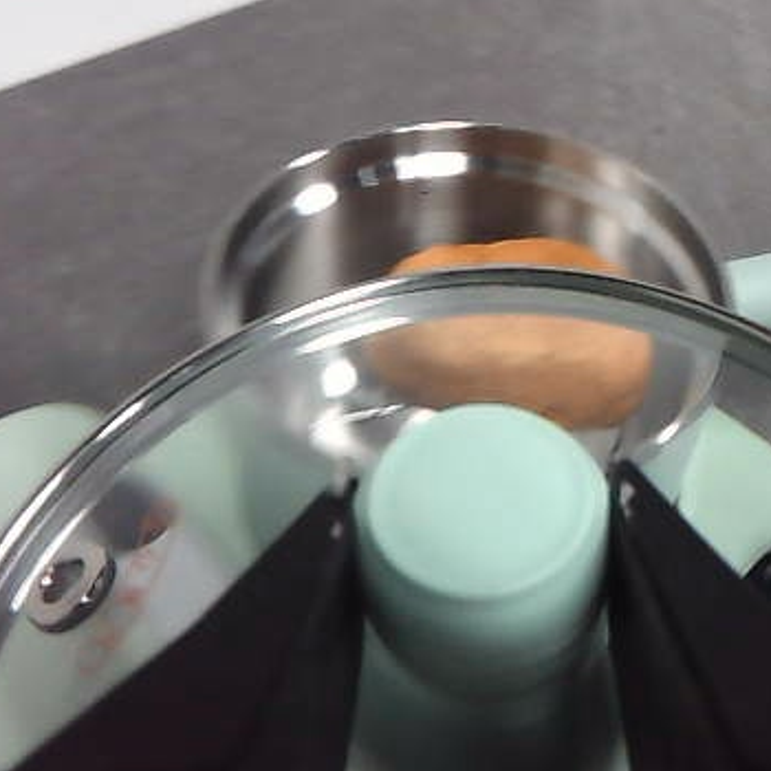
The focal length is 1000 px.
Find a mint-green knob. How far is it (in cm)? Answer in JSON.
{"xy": [483, 505], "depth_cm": 11.2}
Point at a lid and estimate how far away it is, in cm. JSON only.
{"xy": [371, 384], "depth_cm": 19.4}
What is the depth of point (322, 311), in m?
0.191
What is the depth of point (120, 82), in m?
0.613
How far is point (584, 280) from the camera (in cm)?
19.5
